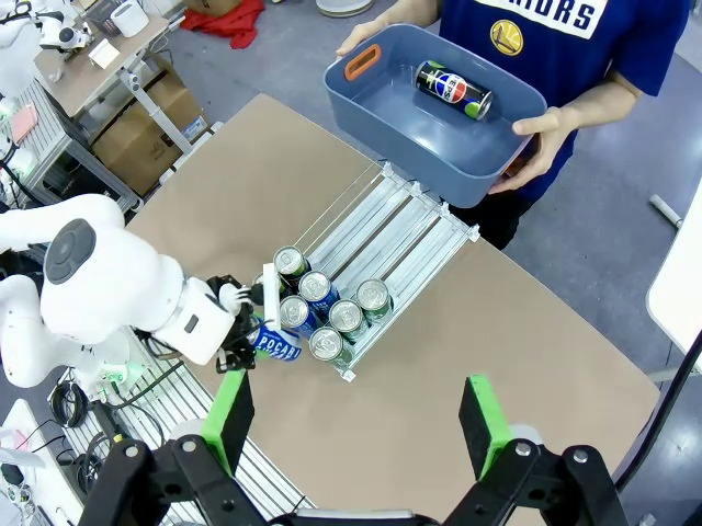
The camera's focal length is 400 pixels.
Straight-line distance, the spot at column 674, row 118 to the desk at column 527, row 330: 220cm.
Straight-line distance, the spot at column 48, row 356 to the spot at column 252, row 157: 65cm.
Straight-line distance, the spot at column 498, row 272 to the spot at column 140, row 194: 201cm.
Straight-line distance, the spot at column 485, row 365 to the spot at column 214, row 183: 72cm.
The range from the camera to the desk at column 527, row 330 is 69cm.
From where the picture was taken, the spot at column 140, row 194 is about 201cm away.
